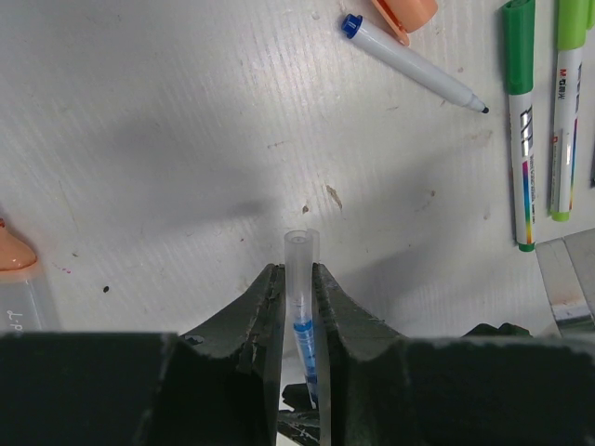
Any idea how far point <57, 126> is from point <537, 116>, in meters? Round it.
I'd say 0.23 m.

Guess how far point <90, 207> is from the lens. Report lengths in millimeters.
Depth: 160 mm.

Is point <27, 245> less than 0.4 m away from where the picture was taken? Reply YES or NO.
YES

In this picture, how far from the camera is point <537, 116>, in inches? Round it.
Point <537, 116> sits about 8 in away.

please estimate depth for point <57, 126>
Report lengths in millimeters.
That's 144 mm.

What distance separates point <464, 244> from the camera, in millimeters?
The camera is 220 mm from point <464, 244>.

